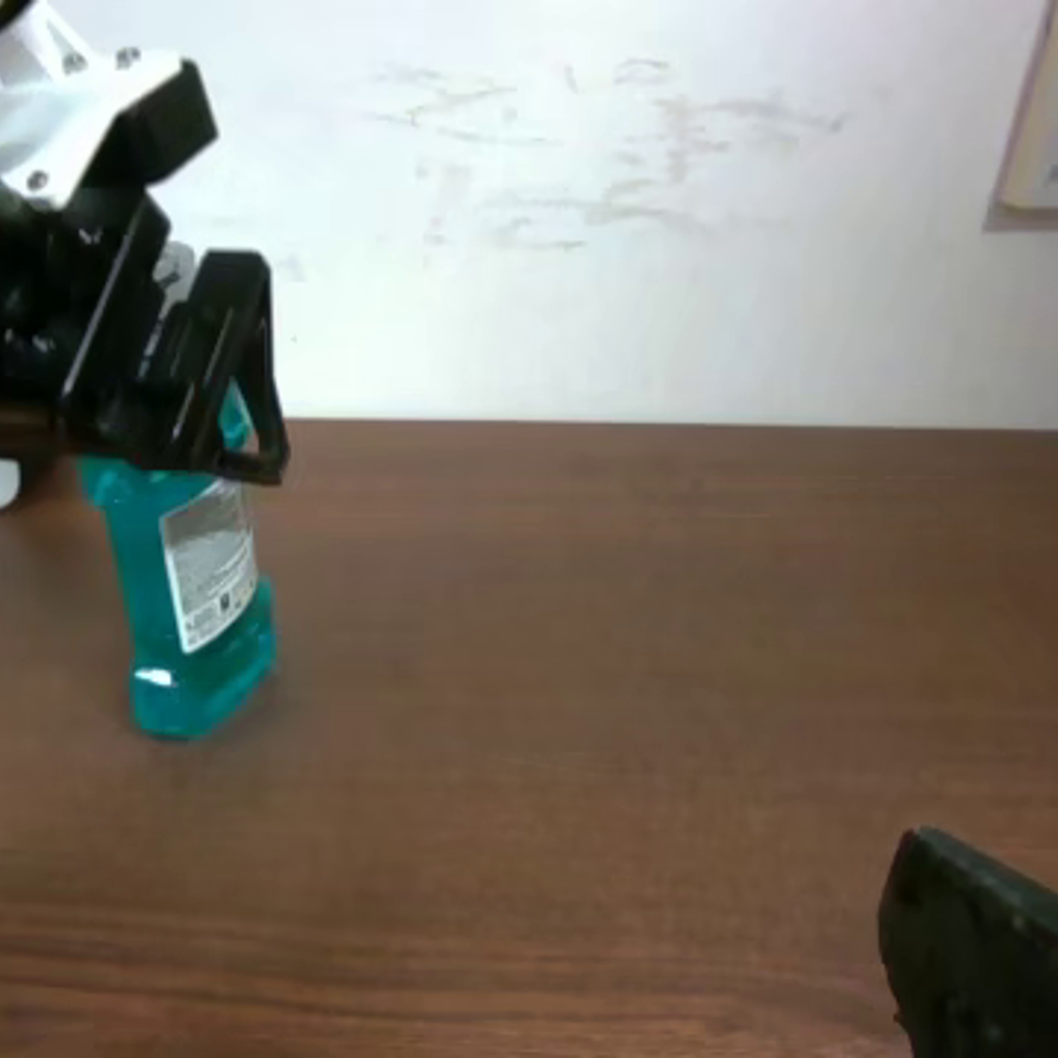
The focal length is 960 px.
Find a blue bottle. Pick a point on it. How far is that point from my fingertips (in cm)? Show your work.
Where the fingertips would meet: pixel (412, 876), depth ≈ 9.5 cm
Blue bottle: pixel (198, 598), depth ≈ 33.5 cm
Forward = object depth − fingertip depth = 33.5 − 9.5 = 24.0 cm
Right of the fingertips ≈ -7.6 cm
Down from the fingertips ≈ -0.9 cm
Straight-line distance = √(forward² + right² + down²) = √(24.0² + (-7.6)² + (-0.9)²) = 25.2 cm
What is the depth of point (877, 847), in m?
0.315
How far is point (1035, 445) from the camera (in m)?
0.600
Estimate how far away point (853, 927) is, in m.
0.289
